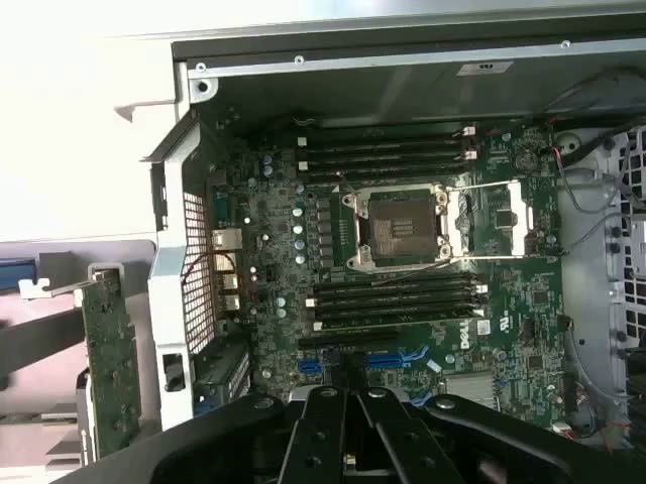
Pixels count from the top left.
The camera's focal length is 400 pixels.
From where the picture was taken, the gpu @ (x=109, y=353) is about 31 cm away.
From the viewpoint of this photo, the open processor socket @ (x=405, y=227) is 35 cm away.
The distance from the camera to the spot at (x=299, y=468) is 7 cm.
Straight-line distance, the spot at (x=503, y=134) to the open processor socket @ (x=405, y=227): 12 cm.
The spot at (x=24, y=183) is more remote from the camera than the spot at (x=202, y=352) by 9 cm.
Seen from the camera, the spot at (x=503, y=134) lies at a depth of 35 cm.
